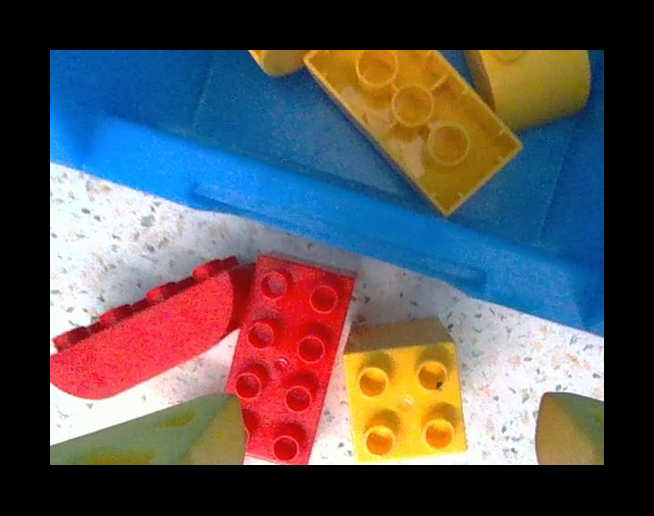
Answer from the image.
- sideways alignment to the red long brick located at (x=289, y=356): Left by 0.030 m.
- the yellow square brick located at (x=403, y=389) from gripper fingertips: 0.048 m.
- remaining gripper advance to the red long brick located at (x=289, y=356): 0.057 m.
